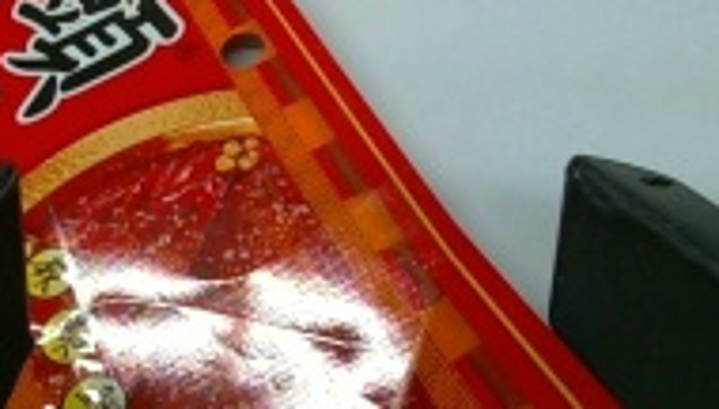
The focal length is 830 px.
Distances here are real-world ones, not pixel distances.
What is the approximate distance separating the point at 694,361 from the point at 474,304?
0.038m

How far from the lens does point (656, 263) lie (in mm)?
82

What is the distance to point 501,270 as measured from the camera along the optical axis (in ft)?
0.400

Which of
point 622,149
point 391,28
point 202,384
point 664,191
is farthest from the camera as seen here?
point 391,28

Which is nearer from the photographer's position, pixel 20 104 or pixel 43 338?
pixel 43 338

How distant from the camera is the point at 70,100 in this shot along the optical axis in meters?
0.138

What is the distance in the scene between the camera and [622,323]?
0.287 feet

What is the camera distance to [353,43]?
0.150 metres

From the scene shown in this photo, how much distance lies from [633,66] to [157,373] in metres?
0.089

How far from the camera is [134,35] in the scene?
14.4cm

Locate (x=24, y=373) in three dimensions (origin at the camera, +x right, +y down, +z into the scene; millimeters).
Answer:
(-47, 24, 111)

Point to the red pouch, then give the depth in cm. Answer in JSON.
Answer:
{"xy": [217, 270], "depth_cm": 11.8}

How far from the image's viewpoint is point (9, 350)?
0.309 ft

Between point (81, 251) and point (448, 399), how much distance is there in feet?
0.188

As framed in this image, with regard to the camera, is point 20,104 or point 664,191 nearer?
point 664,191

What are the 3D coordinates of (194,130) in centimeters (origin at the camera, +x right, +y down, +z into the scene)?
(-2.7, -1.2, 13.1)

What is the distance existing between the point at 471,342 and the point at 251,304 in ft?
0.097

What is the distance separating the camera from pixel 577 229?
0.094 metres
